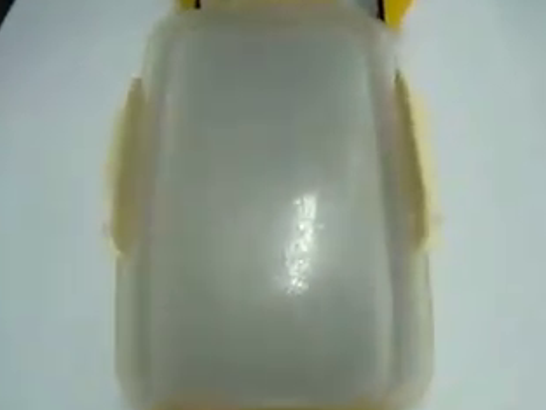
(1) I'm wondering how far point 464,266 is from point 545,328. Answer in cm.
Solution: 5.2
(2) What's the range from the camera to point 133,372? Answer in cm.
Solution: 12.0
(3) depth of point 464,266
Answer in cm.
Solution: 13.0
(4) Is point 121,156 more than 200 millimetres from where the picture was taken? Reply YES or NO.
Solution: NO
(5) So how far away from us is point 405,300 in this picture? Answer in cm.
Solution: 12.6
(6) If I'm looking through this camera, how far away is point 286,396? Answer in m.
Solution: 0.117
